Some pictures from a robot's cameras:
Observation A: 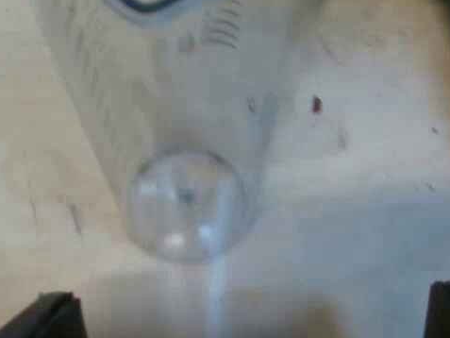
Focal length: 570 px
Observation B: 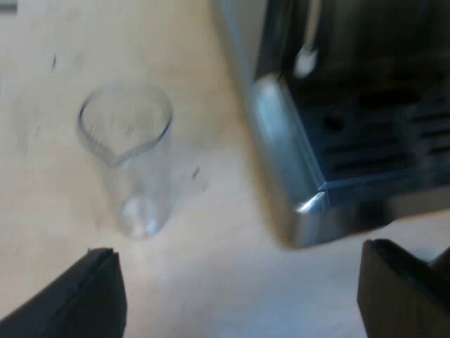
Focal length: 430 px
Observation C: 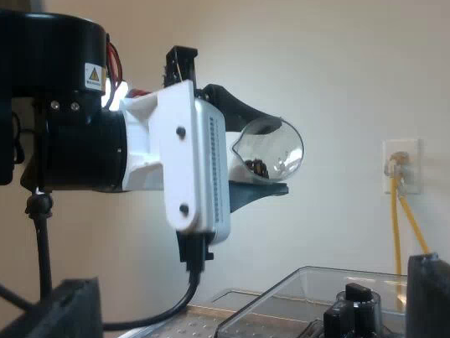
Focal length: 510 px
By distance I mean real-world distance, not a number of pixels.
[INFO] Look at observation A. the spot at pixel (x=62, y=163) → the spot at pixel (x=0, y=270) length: 1.5 inches.
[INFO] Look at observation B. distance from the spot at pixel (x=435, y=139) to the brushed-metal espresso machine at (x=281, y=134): 4.7 inches.
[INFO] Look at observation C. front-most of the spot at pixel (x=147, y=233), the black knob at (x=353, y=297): The black knob at (x=353, y=297).
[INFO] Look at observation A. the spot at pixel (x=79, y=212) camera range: 6.8 inches.
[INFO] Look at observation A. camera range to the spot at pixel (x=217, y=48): 8.2 inches.
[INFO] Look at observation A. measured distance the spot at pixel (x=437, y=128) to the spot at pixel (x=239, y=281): 3.5 inches.
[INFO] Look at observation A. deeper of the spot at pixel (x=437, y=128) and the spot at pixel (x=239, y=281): The spot at pixel (x=437, y=128).
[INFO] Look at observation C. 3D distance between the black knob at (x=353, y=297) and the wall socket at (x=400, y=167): 30.7 inches.
